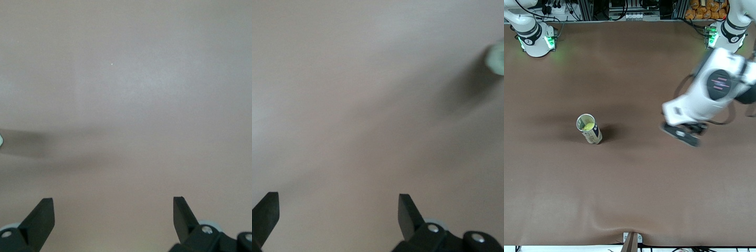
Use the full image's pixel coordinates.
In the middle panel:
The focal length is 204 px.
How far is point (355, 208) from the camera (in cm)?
45.7
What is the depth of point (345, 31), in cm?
37.7
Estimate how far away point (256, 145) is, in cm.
40.5
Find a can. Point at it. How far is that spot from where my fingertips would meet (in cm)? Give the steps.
Where the fingertips would meet: pixel (339, 205), depth ≈ 16.4 cm
Can: pixel (503, 55), depth ≈ 39.6 cm
Ahead = object depth - fingertip depth = 39.6 - 16.4 = 23.2 cm
Right of the fingertips ≈ 30.9 cm
Down from the fingertips ≈ -20.5 cm
Total distance = √(ahead² + right² + down²) = √(23.2² + 30.9² + (-20.5)²) = 43.7 cm
